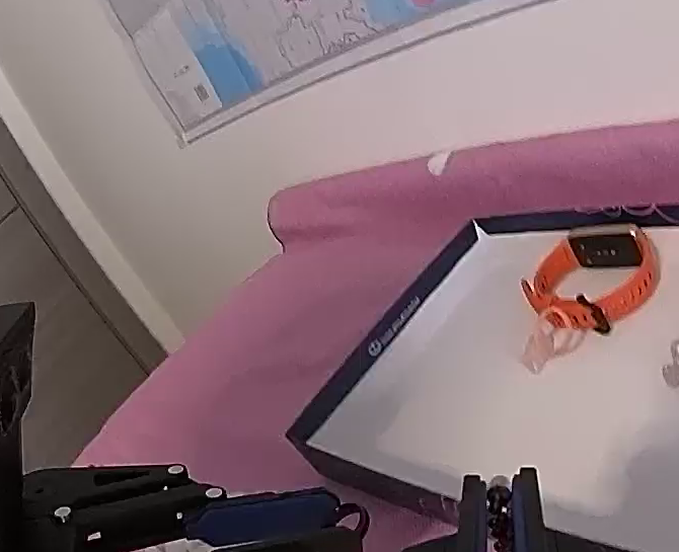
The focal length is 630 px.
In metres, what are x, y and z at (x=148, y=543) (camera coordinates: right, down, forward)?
(-0.081, 0.102, 0.225)

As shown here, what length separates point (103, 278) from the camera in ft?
4.897

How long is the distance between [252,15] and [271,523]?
48.7 cm

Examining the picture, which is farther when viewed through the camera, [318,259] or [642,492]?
[318,259]

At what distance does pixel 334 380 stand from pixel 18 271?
1.314 m

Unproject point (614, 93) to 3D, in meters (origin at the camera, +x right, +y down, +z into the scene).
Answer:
(0.169, -0.121, 0.358)

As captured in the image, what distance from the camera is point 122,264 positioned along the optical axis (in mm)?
1514

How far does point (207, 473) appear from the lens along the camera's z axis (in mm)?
387

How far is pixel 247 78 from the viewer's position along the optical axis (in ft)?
2.100

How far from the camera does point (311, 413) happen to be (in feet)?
1.049

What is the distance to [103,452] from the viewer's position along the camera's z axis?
1.668 ft

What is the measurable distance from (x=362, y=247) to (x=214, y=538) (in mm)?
366

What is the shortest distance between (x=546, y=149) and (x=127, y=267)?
4.286 feet

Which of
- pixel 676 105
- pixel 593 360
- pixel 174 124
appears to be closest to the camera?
pixel 593 360

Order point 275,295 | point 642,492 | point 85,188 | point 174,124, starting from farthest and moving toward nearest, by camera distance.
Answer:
point 85,188 > point 174,124 > point 275,295 > point 642,492

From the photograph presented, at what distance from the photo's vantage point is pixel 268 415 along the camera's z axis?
1.320ft

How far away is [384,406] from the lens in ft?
1.087

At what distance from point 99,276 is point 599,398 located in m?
1.432

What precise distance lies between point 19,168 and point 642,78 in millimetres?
1424

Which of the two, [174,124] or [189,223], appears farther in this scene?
[189,223]

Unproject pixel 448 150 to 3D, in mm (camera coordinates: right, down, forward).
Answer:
(87, -104, 501)

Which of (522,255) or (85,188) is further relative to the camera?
(85,188)

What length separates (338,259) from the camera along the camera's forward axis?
559 mm
